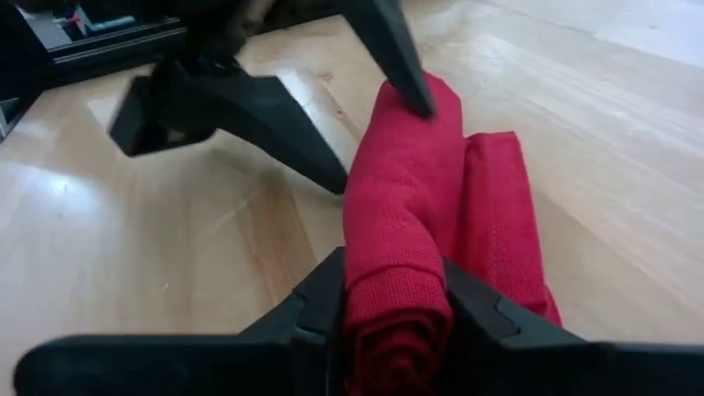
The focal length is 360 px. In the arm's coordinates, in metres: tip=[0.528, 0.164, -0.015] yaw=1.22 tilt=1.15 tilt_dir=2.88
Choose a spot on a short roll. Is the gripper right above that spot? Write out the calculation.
Short roll: at (398, 209)
Spot straight below the gripper: (388, 259)
Gap right in the image: about 0.005 m
Gap up in the image: about -0.003 m
Image right, in the arm's axes = (cos(yaw), sin(yaw)) = (cos(1.22), sin(1.22)) = (0.344, 0.939)
Image up, in the arm's axes = (-sin(yaw), cos(yaw)) = (-0.939, 0.344)
Move = gap right * image right + gap up * image up = 0.005 * (0.344, 0.939) + (-0.003) * (-0.939, 0.344) = (0.005, 0.004) m
Goal = tip + move = (0.528, 0.164) + (0.005, 0.004) = (0.533, 0.168) m
Distance to move = sqrt(0.005^2 + 0.004^2) = 0.006 m
Lined up (within 0.02 m)? 0.006 < 0.02, so yes
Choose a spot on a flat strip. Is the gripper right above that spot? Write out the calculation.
Flat strip: at (501, 209)
Spot straight below the gripper: (388, 259)
Gap right in the image: about 0.036 m
Gap up in the image: about 0.012 m
Image right, in the arm's axes = (cos(yaw), sin(yaw)) = (cos(1.22), sin(1.22)) = (0.344, 0.939)
Image up, in the arm's axes = (-sin(yaw), cos(yaw)) = (-0.939, 0.344)
Move = gap right * image right + gap up * image up = 0.036 * (0.344, 0.939) + 0.012 * (-0.939, 0.344) = (0.001, 0.038) m
Goal = tip + move = (0.528, 0.164) + (0.001, 0.038) = (0.529, 0.202) m
Distance to move = sqrt(0.001^2 + 0.038^2) = 0.038 m
Lined up (within 0.02 m)? 0.038 >= 0.02, so no
